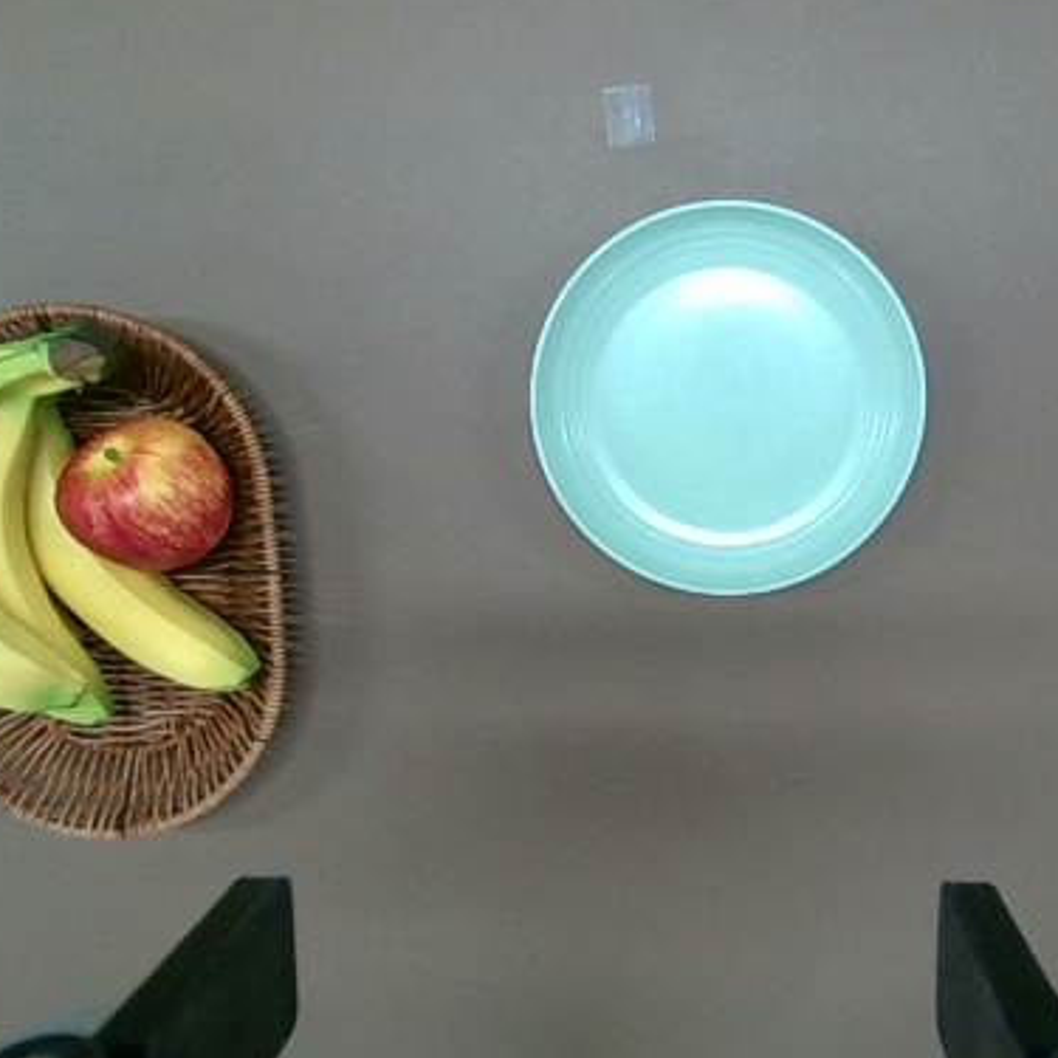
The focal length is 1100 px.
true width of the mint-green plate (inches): 7.7
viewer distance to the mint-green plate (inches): 22.3
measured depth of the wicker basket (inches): 23.2
